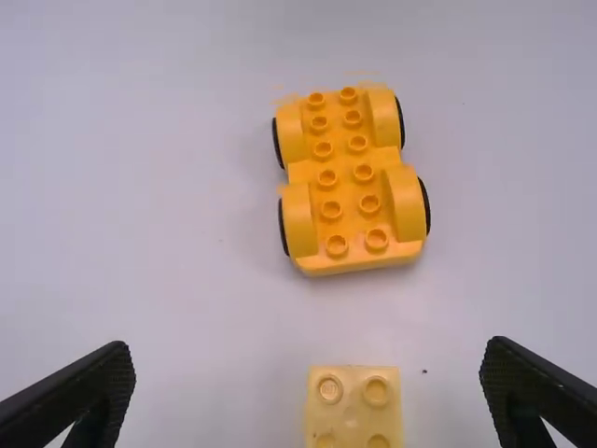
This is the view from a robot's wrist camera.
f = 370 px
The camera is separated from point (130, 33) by 27.0 centimeters.
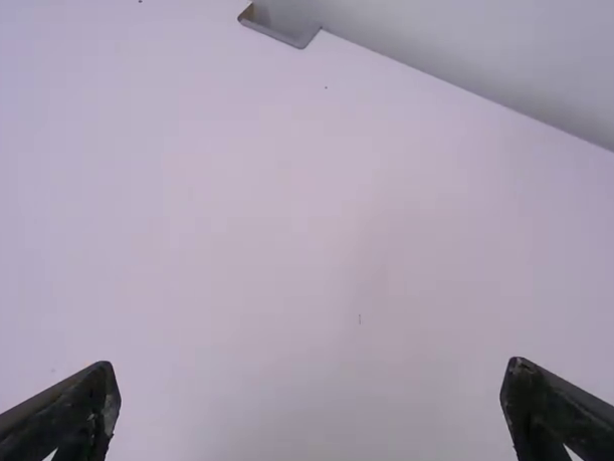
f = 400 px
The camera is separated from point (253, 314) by 21.7 centimeters.
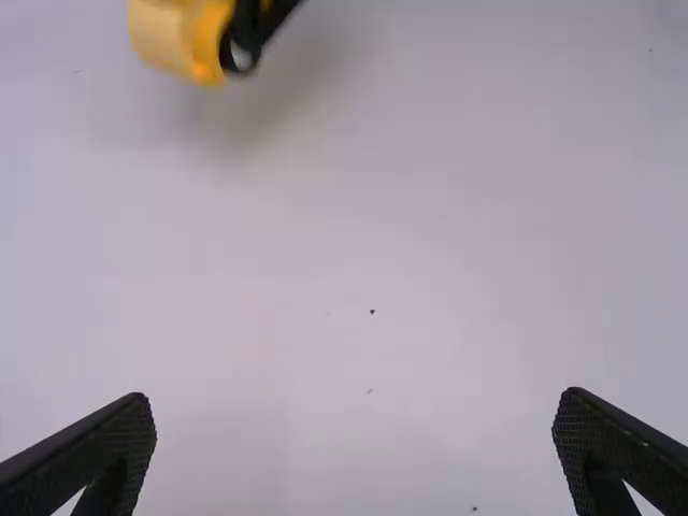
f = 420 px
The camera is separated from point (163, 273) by 22.0 centimeters.
